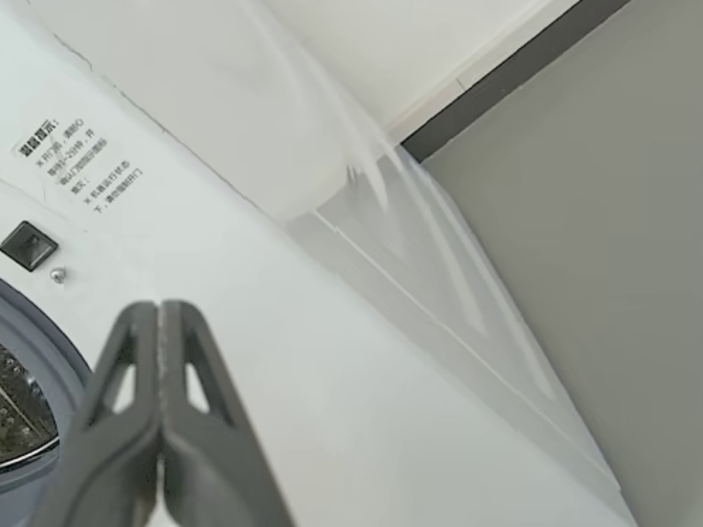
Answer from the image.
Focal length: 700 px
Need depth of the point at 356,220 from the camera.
45.4cm

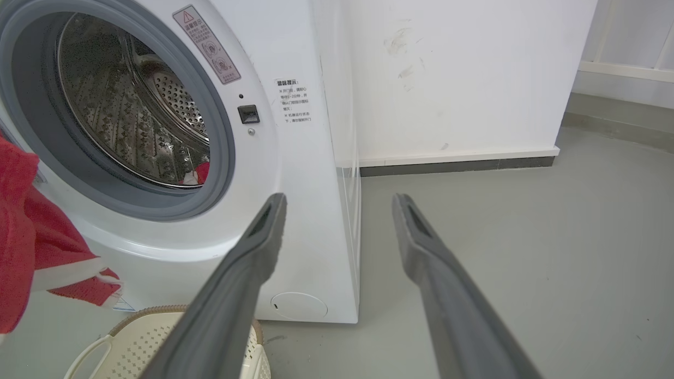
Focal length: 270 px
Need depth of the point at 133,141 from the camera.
66.4cm

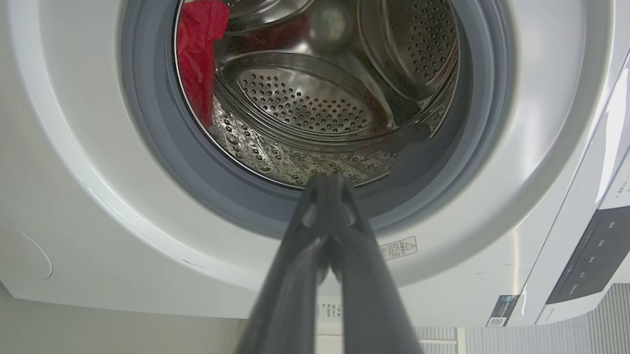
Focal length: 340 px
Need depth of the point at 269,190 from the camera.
43.4cm

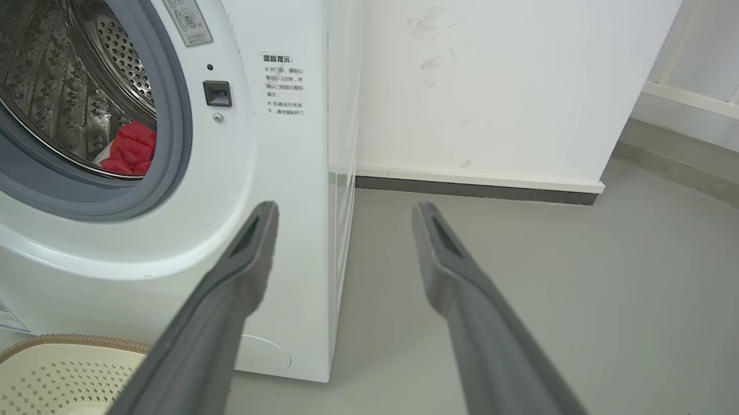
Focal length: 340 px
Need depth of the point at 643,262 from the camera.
85.1cm

